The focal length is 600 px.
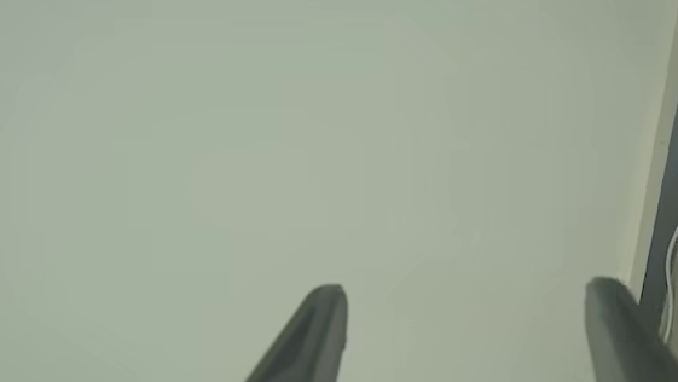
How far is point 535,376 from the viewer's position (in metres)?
0.903

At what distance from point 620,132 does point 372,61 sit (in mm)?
344

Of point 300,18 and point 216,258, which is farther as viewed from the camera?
point 216,258

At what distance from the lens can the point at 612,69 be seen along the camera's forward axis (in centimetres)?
72.3

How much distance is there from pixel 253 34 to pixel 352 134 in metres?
0.153

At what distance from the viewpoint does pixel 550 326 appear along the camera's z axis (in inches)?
34.24

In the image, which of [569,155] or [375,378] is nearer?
[569,155]

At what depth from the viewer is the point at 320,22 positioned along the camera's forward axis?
69.0 centimetres

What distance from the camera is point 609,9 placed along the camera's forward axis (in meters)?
0.696

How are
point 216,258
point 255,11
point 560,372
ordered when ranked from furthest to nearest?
point 560,372 → point 216,258 → point 255,11

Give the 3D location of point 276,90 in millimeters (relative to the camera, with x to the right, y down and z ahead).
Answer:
(-68, -113, 716)

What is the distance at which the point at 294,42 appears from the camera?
2.291 feet

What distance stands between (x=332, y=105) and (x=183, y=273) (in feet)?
0.945

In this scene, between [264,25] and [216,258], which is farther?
[216,258]

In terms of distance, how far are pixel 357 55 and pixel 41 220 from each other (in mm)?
411

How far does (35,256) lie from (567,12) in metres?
0.696

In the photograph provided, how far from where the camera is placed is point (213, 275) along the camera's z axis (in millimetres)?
803

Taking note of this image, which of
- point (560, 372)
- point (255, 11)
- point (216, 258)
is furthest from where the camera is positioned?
point (560, 372)

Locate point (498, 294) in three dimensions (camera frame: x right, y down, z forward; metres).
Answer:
(0.230, 0.150, 0.840)

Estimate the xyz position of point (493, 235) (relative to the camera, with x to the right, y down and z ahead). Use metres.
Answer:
(0.211, 0.060, 0.803)

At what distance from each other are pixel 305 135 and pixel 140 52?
0.617 feet

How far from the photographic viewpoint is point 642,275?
819 millimetres

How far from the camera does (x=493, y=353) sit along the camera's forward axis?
0.881 meters
